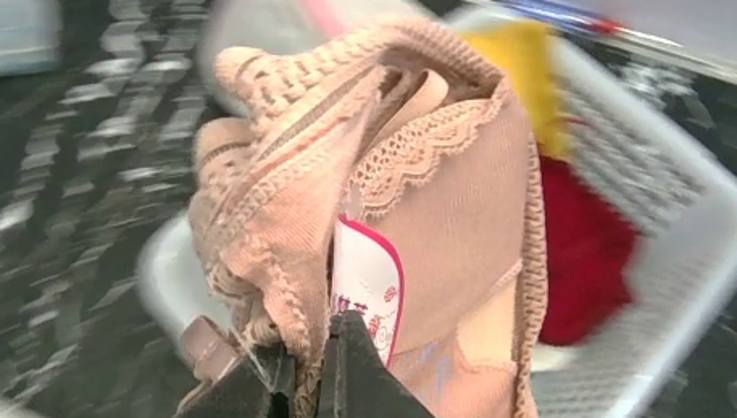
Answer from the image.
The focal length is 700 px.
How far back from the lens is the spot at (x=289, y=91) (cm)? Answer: Roughly 13.1 centimetres.
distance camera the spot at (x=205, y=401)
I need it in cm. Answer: The camera is 9.0 centimetres from the spot at (x=205, y=401).
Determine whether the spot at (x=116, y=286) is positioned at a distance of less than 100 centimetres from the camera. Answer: yes
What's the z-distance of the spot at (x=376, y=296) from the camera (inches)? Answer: Roughly 5.8 inches from the viewpoint.
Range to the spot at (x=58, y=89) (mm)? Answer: It's about 567 millimetres away.
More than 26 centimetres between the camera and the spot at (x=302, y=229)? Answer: no
